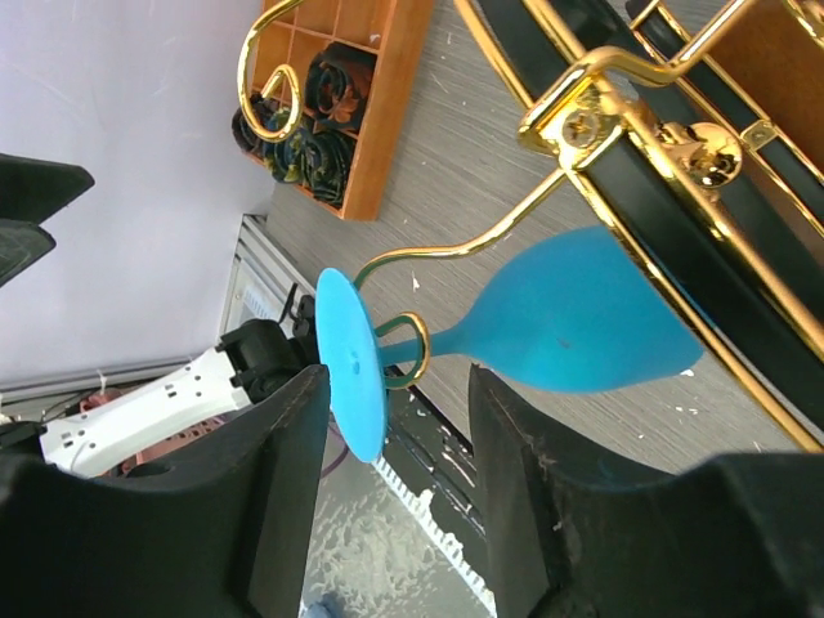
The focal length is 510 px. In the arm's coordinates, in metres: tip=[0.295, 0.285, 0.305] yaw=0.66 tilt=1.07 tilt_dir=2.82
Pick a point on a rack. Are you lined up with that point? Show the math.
Rack: pixel (388, 28)
Where the gripper would land if lowered vertically: (560, 347)
Gap right in the image: about -0.256 m
Gap up in the image: about 0.273 m
Image right, in the arm's axes = (cos(yaw), sin(yaw)) = (cos(0.66), sin(0.66)) = (0.790, 0.613)
Image up, in the arm's axes = (-sin(yaw), cos(yaw)) = (-0.613, 0.790)
Move = gap right * image right + gap up * image up = -0.256 * (0.790, 0.613) + 0.273 * (-0.613, 0.790) = (-0.370, 0.059) m
New position = tip + move = (0.295, 0.285) + (-0.370, 0.059) = (-0.075, 0.344) m
Distance to move = sqrt((-0.370)^2 + 0.059^2) = 0.375 m
Lined up (within 0.02 m)? 0.375 >= 0.02, so no
